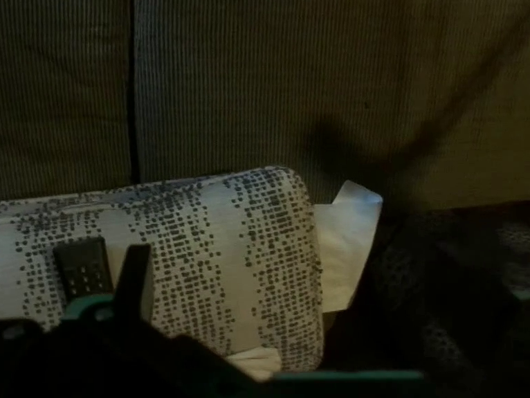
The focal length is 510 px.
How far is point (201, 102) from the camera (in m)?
0.645
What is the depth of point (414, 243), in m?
0.697
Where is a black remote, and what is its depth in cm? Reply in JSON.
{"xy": [79, 256], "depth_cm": 49.8}
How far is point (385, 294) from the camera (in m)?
0.702
